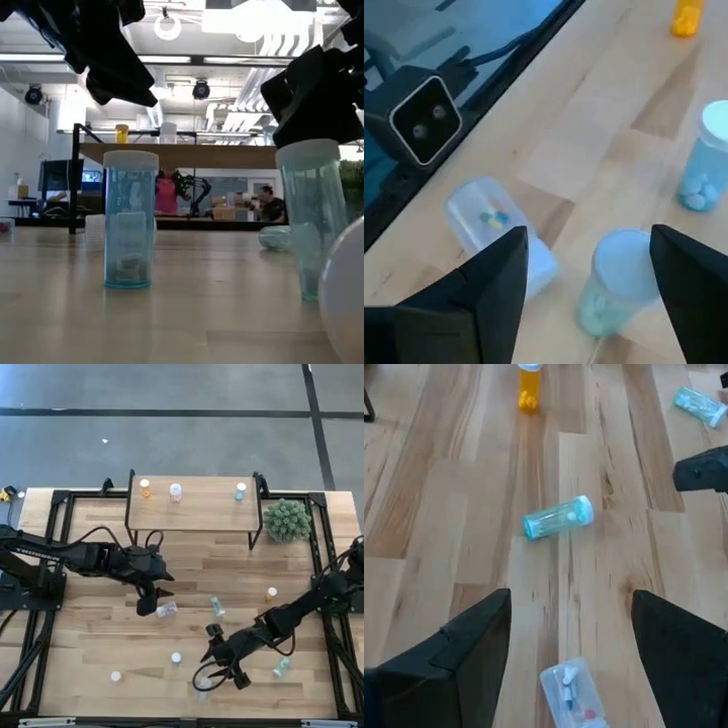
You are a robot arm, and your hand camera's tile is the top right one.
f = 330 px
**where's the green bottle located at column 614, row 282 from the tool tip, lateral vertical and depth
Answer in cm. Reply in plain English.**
Roughly 0.6 centimetres right, 1.2 centimetres down and 0.7 centimetres back.

